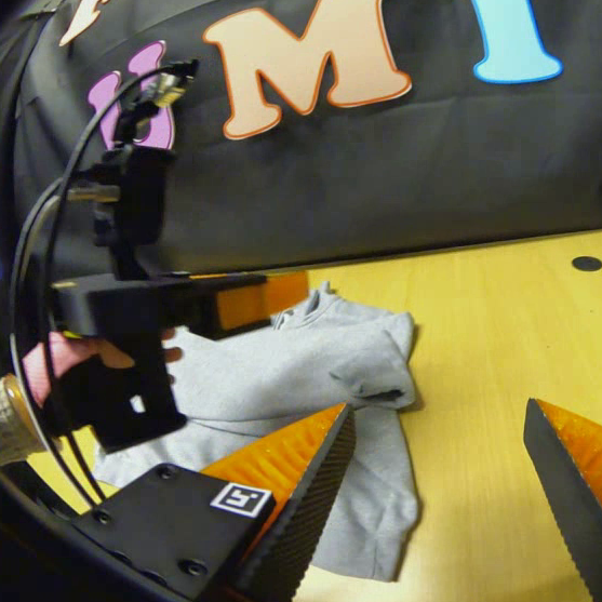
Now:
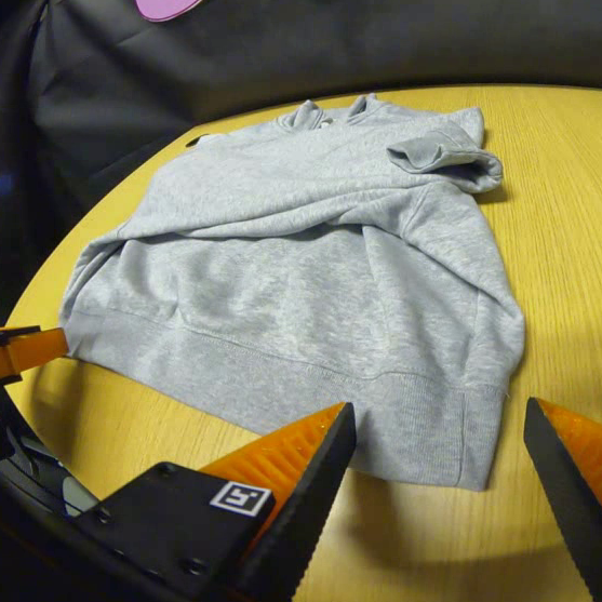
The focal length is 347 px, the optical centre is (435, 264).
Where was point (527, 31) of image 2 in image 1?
[458, 196]
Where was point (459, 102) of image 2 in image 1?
[399, 291]
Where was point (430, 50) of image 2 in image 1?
[373, 224]
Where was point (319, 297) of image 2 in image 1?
hidden
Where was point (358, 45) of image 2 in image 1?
[310, 222]
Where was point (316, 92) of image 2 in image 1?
[280, 263]
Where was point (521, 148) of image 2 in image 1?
[441, 343]
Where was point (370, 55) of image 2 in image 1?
[322, 231]
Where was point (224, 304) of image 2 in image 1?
hidden
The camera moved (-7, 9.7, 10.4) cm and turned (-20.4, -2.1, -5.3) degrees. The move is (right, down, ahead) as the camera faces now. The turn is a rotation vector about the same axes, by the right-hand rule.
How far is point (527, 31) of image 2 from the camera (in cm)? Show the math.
In image 1: (458, 196)
Lens distortion: too large to triangulate
Depth ≈ 46.0 cm
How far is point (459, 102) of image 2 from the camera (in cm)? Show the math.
In image 1: (399, 291)
Lens distortion: too large to triangulate
Depth ≈ 47.3 cm
